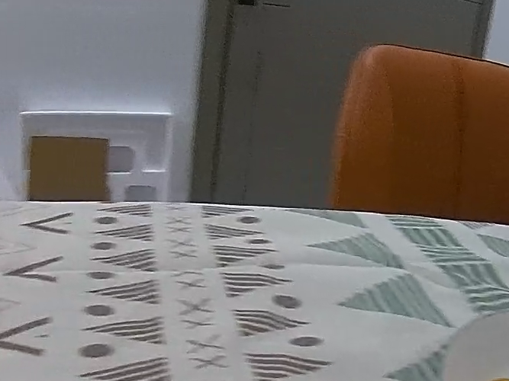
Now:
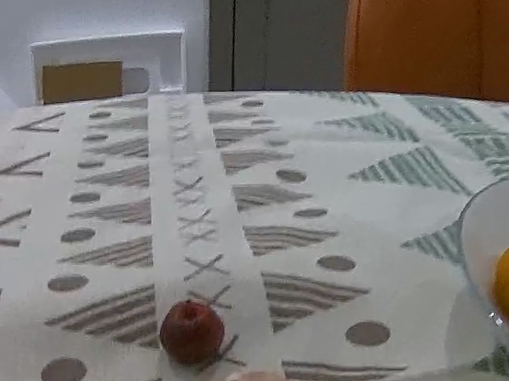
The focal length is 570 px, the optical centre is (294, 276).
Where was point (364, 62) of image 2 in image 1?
[351, 171]
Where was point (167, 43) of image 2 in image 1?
[155, 125]
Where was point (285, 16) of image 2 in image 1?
[270, 106]
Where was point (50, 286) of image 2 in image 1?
out of view
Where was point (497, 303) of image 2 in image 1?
out of view
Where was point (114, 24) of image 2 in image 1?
[104, 100]
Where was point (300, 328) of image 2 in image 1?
out of view
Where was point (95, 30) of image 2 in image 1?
[85, 105]
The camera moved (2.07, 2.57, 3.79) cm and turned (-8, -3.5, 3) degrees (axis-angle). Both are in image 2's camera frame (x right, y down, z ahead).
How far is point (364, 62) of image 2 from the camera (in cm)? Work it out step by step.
In image 1: (351, 171)
Lens distortion: too large to triangulate
Estimated depth ~ 65.4 cm
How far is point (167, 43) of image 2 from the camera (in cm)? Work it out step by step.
In image 1: (155, 125)
Lens distortion: too large to triangulate
Estimated depth ~ 155.0 cm
